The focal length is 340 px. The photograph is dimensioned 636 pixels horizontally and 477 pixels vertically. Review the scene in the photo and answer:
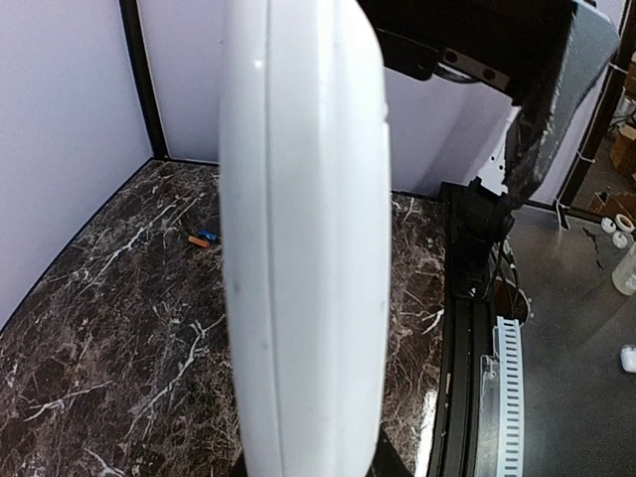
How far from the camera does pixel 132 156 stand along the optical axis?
0.763 m

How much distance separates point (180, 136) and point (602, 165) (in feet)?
10.679

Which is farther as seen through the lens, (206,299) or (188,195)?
(188,195)

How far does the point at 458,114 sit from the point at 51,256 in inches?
34.21

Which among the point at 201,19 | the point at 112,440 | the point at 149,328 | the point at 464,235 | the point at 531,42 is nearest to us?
the point at 531,42

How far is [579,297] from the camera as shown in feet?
1.547

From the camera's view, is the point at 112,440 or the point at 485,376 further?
the point at 485,376

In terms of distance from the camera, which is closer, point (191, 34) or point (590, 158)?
point (590, 158)

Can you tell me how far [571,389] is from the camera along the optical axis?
35.9cm

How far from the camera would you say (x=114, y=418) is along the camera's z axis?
0.352m

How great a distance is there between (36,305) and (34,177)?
239 mm

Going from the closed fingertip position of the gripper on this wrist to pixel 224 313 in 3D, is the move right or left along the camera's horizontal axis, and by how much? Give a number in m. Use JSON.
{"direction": "left", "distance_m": 0.127}

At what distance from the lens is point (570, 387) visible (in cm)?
36.2

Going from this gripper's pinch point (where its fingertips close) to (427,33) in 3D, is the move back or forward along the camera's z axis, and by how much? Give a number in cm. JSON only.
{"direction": "forward", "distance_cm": 3.1}

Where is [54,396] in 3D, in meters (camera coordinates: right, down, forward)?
(-0.369, 0.225, 0.359)

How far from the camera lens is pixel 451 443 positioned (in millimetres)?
68

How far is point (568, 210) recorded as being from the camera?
2.056ft

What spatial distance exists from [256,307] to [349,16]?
0.039 metres

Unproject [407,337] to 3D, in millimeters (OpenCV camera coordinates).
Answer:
(136, 135, 447)

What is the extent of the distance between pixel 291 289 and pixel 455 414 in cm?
42.6

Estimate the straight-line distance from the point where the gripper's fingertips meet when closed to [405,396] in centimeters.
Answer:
34.6

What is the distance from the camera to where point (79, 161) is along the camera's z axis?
598 millimetres

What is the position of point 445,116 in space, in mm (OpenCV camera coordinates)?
(268, -242, 606)

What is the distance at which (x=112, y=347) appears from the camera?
42.8 centimetres

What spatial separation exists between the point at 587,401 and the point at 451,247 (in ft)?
1.143

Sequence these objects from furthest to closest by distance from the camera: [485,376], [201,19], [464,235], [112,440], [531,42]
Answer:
1. [201,19]
2. [464,235]
3. [485,376]
4. [112,440]
5. [531,42]

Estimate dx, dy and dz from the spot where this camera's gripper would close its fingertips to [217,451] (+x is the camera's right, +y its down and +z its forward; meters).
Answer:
(-0.110, 0.193, 0.243)
